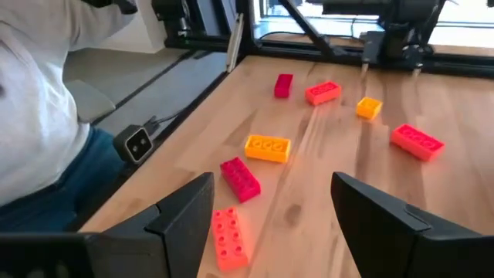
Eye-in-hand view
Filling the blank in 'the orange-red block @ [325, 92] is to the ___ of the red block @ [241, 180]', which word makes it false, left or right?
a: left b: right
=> a
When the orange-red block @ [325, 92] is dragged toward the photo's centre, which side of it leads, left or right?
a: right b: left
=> b
